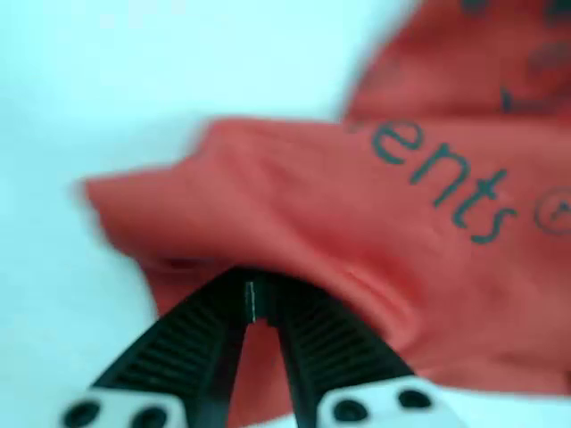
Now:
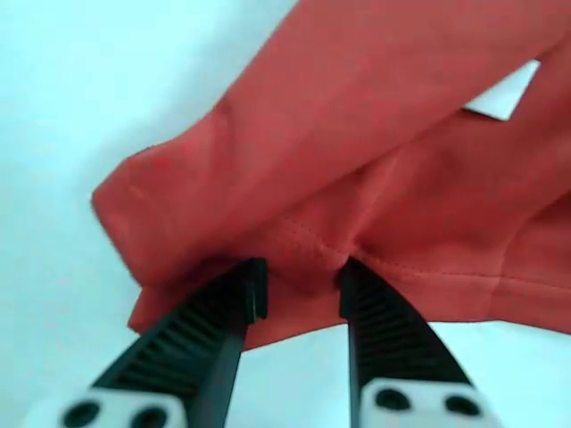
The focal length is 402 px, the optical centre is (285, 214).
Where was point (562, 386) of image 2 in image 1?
out of view
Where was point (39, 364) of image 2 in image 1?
[77, 338]
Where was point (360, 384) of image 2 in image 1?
on the gripper
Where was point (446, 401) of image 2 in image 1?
on the gripper
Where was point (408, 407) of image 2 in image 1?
on the gripper
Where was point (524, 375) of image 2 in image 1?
out of view
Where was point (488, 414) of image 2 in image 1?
on the gripper
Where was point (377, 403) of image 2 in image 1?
on the gripper
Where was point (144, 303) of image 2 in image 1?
hidden
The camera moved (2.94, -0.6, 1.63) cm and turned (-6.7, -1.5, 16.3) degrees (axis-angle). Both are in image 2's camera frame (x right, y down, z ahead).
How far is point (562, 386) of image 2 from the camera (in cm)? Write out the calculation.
Same point in image 1: out of view, so can't triangulate
Estimated depth ~ 16.1 cm
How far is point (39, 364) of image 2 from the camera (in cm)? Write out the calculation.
Same point in image 1: (77, 338)
Lens distortion: small
With the camera's turn undone = (77, 338) rotated by (6.7, 1.5, -16.3) degrees = (132, 336)
Shift in x = 132 - 39 = 93 px
Pixels from centre = 132 - 285 = -153 px
Depth = (focal length * move right - pixels from centre * move ahead) / shift = (402 * 2.94 - (-153) * 1.63) / 93 = (1181.88 - (-249.39)) / 93 = 1431.27 / 93 = 15.4 cm
